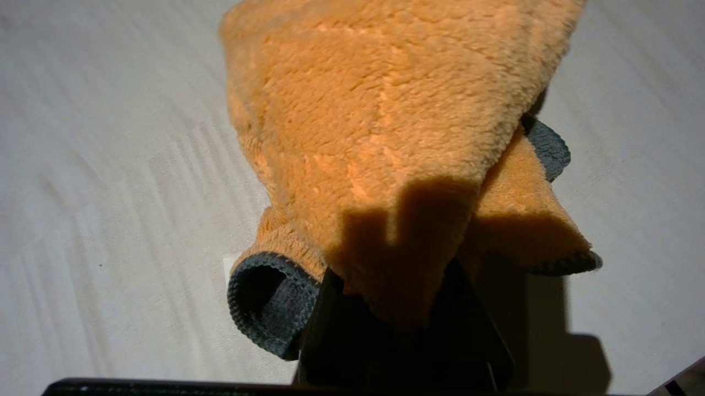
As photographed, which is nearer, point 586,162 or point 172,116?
point 586,162

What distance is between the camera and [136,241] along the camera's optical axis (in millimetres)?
185

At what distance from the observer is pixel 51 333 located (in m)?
0.182

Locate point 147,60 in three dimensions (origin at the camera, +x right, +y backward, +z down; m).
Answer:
(-0.120, -0.206, -0.083)

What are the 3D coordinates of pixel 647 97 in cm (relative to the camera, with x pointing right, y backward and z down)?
(13.3, -16.2, -4.8)

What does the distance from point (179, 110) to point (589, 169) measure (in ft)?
0.682

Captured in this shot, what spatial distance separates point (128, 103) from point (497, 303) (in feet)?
0.725

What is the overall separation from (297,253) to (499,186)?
0.065m

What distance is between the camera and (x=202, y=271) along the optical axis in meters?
0.176

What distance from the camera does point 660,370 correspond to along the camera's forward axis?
0.142 meters

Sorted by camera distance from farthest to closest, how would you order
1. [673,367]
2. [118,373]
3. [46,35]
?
[46,35], [118,373], [673,367]

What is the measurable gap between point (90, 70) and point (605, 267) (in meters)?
0.291

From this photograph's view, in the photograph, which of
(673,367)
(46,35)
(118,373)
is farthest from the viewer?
(46,35)

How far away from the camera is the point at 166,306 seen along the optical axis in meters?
0.176

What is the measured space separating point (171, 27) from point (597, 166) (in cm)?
23.8

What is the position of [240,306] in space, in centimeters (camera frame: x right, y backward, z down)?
(-3.9, -12.1, 3.5)

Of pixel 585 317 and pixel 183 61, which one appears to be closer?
pixel 585 317

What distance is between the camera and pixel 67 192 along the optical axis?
0.647 ft

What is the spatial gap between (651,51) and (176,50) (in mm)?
244

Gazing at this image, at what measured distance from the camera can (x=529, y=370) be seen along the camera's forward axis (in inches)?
5.83

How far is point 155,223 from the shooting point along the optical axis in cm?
18.5

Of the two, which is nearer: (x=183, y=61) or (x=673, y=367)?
(x=673, y=367)

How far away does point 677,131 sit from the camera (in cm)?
15.7
